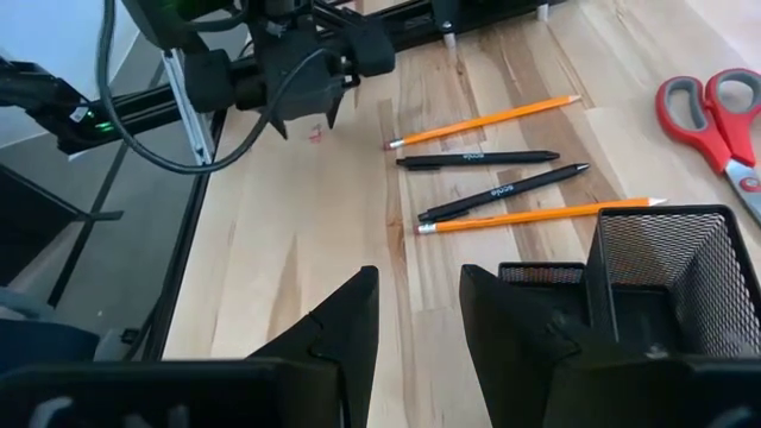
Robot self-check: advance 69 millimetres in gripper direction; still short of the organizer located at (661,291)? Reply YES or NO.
YES.
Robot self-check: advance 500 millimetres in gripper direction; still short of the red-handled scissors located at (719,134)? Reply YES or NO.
NO.
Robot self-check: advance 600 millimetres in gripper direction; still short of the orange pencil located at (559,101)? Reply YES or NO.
NO.
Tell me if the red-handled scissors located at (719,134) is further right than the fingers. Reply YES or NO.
YES.
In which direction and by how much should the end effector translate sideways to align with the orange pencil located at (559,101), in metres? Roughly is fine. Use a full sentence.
Lining my fingers up with the orange pencil located at (559,101) takes a sideways move of 0.15 metres to the right.
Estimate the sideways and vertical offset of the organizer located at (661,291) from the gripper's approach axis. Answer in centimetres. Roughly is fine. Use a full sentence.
To line the gripper up with the organizer located at (661,291) in its own frame, it should move 17 centimetres to the right and 8 centimetres down.
